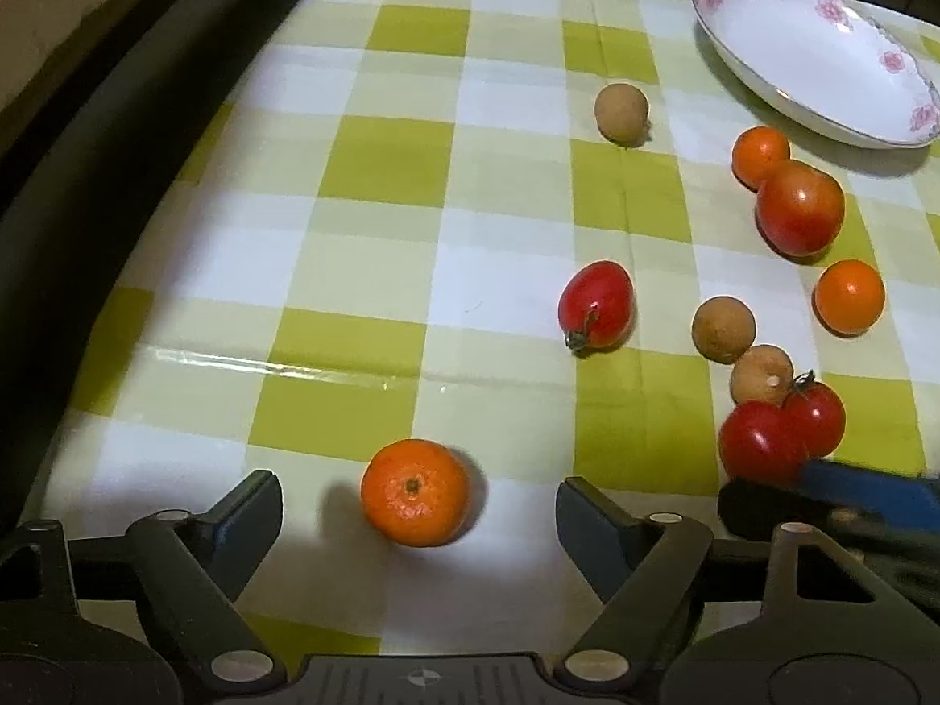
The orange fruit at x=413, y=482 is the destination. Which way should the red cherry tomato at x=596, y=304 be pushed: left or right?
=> left
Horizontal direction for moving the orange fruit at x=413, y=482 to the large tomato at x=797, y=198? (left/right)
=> right
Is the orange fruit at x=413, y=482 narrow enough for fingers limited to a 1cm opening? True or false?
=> false
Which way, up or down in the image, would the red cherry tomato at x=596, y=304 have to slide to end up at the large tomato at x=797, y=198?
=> up
